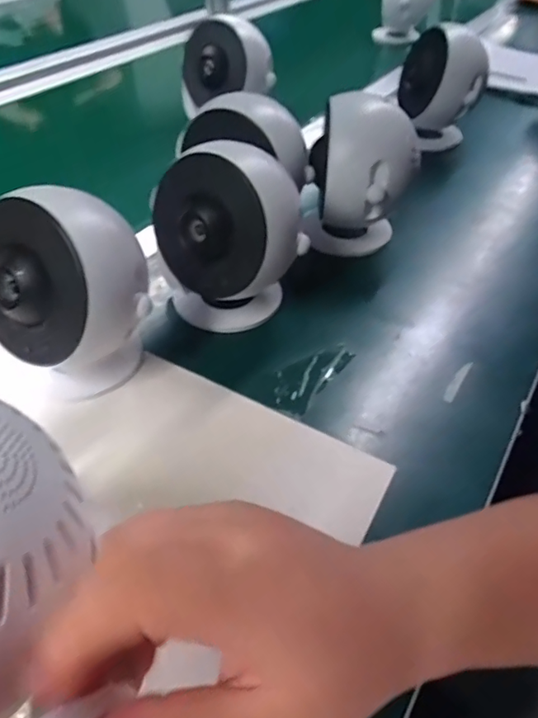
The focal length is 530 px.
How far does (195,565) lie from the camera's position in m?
0.14

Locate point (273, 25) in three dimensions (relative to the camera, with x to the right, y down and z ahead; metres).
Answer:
(0.010, -0.722, 1.148)

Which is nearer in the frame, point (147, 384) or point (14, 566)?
point (14, 566)

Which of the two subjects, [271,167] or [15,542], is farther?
[271,167]

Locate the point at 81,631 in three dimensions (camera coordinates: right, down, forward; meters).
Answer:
(-0.044, 0.064, 0.125)

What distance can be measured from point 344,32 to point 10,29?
81.8 centimetres

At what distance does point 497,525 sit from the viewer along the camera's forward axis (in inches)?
10.28

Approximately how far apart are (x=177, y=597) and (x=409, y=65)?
69.9 centimetres

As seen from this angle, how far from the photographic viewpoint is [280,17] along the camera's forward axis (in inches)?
44.33

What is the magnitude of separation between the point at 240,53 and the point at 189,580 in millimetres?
644

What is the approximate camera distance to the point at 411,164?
1.475ft

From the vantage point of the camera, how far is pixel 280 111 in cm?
44.9

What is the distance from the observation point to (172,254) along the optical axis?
0.41m

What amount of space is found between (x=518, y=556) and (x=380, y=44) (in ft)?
3.39

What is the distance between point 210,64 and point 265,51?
7.1 centimetres

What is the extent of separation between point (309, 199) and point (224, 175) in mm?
174

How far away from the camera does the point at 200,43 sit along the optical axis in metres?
0.65

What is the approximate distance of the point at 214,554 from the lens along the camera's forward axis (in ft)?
0.46

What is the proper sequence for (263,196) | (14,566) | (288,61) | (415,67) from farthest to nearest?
(288,61)
(415,67)
(263,196)
(14,566)

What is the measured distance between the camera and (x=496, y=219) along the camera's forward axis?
596mm

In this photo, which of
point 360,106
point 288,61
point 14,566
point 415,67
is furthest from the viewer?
point 288,61

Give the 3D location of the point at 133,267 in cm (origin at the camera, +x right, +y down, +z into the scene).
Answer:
(-8.6, -5.8, 33.6)

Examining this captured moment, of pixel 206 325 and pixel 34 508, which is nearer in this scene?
pixel 34 508
